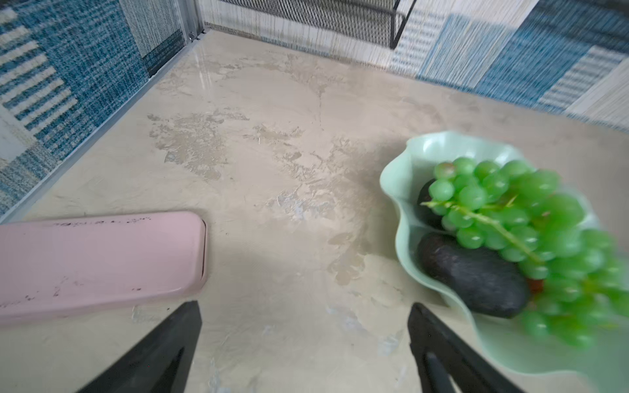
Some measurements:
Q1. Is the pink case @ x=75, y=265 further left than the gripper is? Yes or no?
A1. yes

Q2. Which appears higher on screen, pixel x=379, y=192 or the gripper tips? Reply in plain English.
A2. Pixel x=379, y=192 is higher in the picture.

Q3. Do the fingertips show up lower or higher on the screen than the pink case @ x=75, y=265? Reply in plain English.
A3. In the 2D image, the fingertips appear lower than the pink case @ x=75, y=265.

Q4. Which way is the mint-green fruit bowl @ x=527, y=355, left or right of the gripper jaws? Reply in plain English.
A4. The mint-green fruit bowl @ x=527, y=355 is positioned to the gripper's right.

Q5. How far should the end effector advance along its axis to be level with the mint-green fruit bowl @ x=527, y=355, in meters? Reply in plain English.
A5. Counting only the direction the gripper points, the mint-green fruit bowl @ x=527, y=355 is ahead of the jaw tips by 0.027 meters.

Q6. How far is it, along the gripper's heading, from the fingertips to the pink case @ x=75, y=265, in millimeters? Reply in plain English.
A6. Along the gripper's pointing direction, the pink case @ x=75, y=265 lies ahead of the fingertips by 66 millimeters.

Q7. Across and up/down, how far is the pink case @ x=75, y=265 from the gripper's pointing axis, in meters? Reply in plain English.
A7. The in-plane displacement from the gripper axis to the pink case @ x=75, y=265 amounts to 0.171 meters to the left and 0.035 meters down.

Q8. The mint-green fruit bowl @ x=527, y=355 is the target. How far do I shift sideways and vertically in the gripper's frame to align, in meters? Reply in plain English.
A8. Aligning the claw with the mint-green fruit bowl @ x=527, y=355 in the tool frame takes 0.160 meters to the right and 0.080 meters down.

